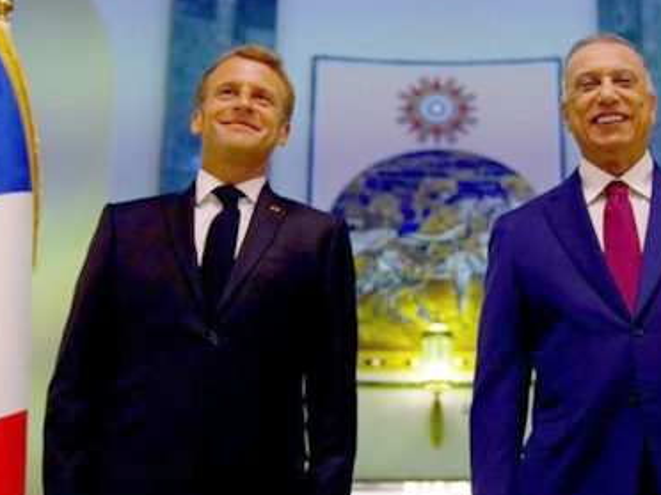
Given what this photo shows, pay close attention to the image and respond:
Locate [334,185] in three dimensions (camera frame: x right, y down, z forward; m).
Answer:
(0.03, -0.46, 10.54)

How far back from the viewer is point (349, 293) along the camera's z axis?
3027 mm

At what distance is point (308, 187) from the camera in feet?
34.4

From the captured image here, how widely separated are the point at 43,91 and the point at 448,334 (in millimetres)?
3319

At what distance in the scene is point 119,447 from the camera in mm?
2863

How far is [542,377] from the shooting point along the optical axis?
9.28 feet

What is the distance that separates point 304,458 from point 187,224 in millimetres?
559

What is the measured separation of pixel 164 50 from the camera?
10.6 m

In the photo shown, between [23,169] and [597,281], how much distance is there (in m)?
1.48

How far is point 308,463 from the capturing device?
2.92m

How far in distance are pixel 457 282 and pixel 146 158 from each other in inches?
95.9

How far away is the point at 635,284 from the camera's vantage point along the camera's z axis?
2.83m

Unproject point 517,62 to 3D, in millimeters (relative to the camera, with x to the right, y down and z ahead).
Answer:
(1424, -1407, 10731)

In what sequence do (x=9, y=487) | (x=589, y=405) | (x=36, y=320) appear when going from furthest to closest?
1. (x=36, y=320)
2. (x=9, y=487)
3. (x=589, y=405)

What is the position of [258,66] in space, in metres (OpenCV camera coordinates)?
(-0.16, -0.40, 3.12)

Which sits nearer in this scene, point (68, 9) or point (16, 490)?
point (16, 490)

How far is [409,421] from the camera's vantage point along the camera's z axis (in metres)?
10.0

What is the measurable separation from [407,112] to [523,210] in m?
7.82

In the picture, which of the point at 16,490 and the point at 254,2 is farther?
the point at 254,2

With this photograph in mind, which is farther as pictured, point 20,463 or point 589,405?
point 20,463

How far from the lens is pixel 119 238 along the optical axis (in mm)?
3078

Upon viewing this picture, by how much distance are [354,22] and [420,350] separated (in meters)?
2.62

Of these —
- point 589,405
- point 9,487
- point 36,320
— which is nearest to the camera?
point 589,405
